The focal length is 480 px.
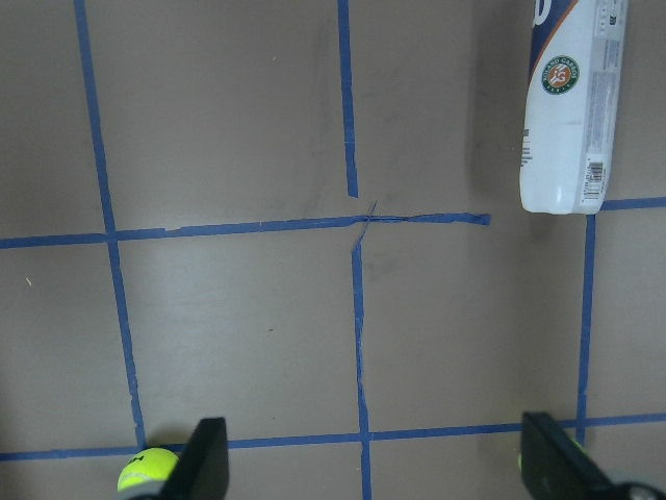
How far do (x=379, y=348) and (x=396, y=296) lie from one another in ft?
0.197

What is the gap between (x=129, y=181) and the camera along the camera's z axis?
1.565 feet

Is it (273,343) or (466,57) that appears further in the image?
(273,343)

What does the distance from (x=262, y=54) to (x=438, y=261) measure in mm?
265

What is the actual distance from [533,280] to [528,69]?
0.209 meters

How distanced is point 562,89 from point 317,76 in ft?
0.708

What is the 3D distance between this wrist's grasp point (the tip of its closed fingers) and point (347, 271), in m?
0.339

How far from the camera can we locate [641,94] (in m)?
0.466

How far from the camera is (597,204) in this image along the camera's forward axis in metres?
0.415

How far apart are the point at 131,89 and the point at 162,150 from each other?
63 mm

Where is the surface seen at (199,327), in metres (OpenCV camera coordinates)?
(-0.142, 0.080, 0.509)

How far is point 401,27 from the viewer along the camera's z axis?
17.74 inches

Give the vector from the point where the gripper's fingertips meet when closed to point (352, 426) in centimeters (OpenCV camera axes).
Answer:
(0.7, 13.5, 37.2)

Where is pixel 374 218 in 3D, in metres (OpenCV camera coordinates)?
(0.040, -0.034, 0.487)

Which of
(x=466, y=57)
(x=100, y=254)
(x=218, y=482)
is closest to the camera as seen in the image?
(x=218, y=482)

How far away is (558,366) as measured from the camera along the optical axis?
520 mm

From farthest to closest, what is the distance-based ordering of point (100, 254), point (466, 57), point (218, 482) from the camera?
1. point (100, 254)
2. point (466, 57)
3. point (218, 482)

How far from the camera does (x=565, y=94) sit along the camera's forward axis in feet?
1.321

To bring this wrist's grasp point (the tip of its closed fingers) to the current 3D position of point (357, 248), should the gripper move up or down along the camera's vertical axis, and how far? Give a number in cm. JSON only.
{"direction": "up", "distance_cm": 6.1}

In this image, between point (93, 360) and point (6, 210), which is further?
point (93, 360)

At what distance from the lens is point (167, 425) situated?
53.1cm

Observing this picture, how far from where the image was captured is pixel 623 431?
53.7cm

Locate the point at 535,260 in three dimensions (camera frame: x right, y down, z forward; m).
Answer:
(0.207, 0.009, 0.497)

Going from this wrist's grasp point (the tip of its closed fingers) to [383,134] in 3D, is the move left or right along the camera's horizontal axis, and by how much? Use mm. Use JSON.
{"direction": "right", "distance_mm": 35}

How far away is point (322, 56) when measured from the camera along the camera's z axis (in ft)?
1.494

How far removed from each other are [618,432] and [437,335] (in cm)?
23.8
